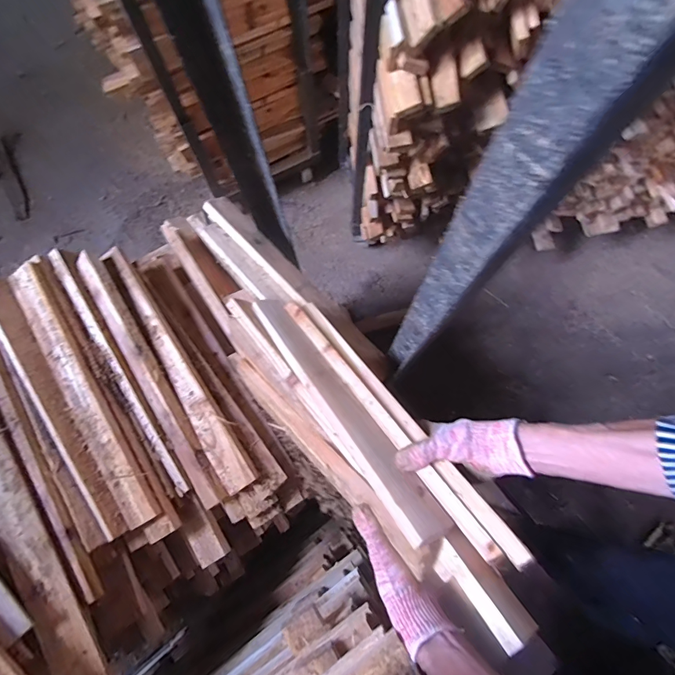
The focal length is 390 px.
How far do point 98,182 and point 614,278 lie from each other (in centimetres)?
225.5

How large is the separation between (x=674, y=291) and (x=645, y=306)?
12.5cm

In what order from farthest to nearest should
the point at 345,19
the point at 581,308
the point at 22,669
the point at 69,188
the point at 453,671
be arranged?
1. the point at 69,188
2. the point at 581,308
3. the point at 345,19
4. the point at 22,669
5. the point at 453,671

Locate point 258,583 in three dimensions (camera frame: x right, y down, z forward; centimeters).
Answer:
(-19.5, 60.3, 94.6)

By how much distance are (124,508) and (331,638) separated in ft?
1.210

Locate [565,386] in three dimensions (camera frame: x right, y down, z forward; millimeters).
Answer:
(858, 185, 1463)

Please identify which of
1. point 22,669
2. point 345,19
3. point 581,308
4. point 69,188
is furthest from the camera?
point 69,188

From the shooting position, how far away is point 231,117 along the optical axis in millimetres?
539

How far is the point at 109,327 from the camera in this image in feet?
2.238

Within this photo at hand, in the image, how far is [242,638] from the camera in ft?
2.835

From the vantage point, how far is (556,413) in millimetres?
1473

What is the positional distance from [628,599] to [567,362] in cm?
113.5

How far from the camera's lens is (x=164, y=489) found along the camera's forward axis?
635 mm

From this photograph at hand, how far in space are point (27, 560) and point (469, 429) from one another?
648 millimetres

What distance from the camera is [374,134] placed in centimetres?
96.1

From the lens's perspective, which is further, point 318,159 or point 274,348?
point 318,159

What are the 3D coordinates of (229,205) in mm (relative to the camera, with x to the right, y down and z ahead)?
(-224, -272, 804)

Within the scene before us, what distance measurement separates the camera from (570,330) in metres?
1.557

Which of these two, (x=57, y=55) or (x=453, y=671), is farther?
(x=57, y=55)

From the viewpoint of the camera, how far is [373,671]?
39.6cm

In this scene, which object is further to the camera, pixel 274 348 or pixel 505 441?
pixel 274 348

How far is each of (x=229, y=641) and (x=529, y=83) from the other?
42.97 inches

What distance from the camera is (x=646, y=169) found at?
120.5 centimetres
